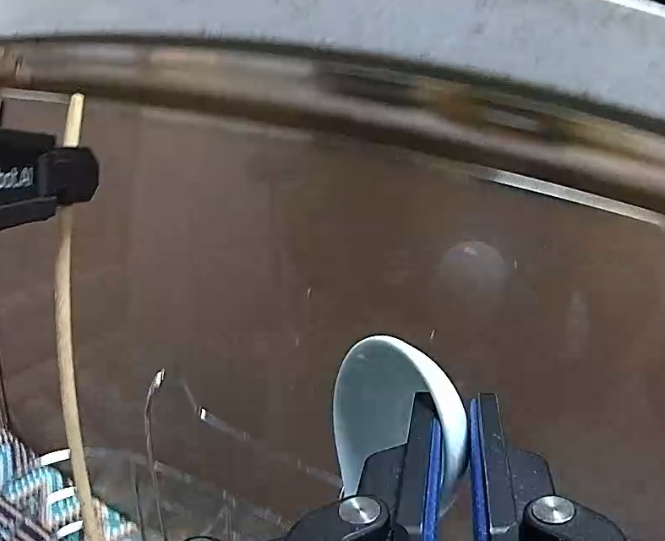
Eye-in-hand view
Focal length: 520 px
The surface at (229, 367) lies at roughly 9.9in from the camera.
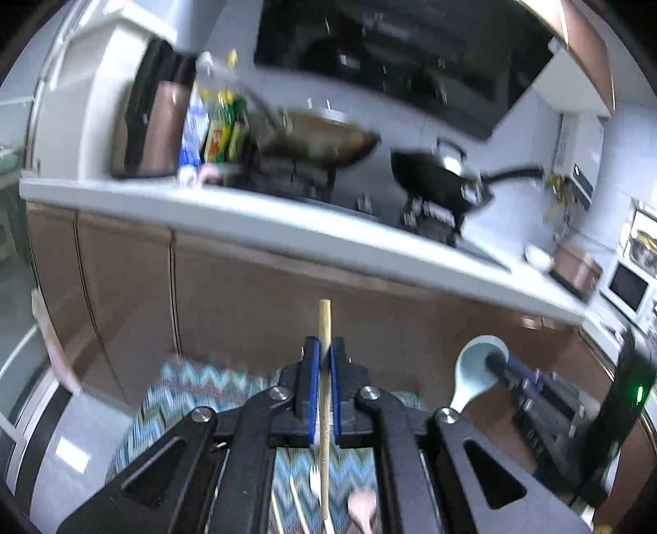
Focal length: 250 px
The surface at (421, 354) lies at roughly 18.8in from the camera.
